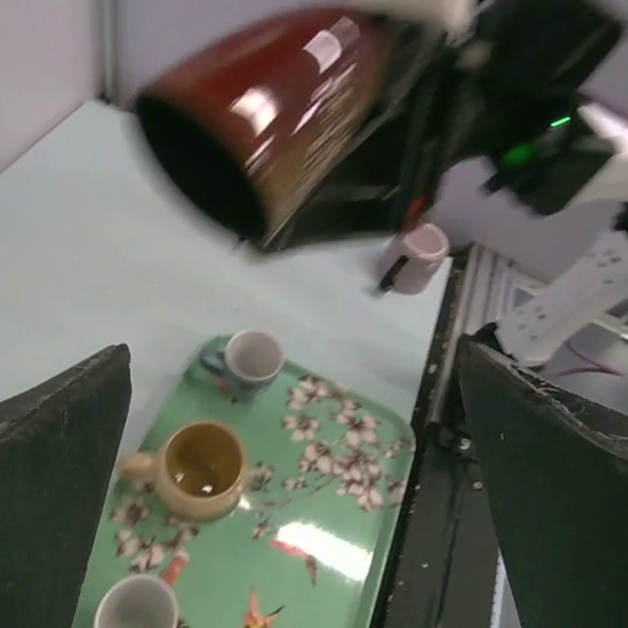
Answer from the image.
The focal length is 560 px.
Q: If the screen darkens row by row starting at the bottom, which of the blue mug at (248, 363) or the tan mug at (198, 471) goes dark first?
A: The tan mug
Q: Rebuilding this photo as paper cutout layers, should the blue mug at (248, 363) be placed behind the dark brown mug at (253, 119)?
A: Yes
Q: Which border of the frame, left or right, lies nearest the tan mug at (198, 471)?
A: Left
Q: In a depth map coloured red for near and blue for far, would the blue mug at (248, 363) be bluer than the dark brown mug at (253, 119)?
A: Yes
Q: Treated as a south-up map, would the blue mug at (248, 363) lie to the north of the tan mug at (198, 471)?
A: No
